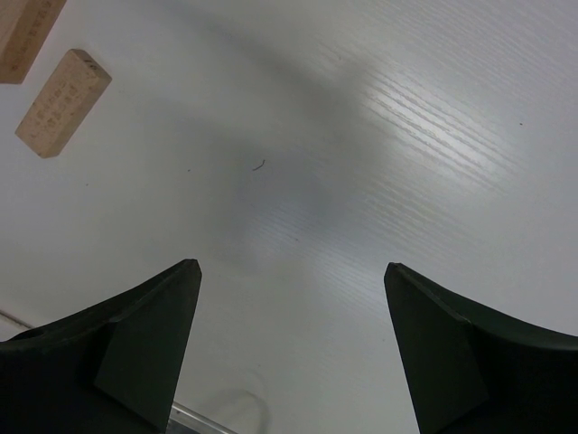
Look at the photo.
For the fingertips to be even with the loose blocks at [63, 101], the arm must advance 12.7 cm.
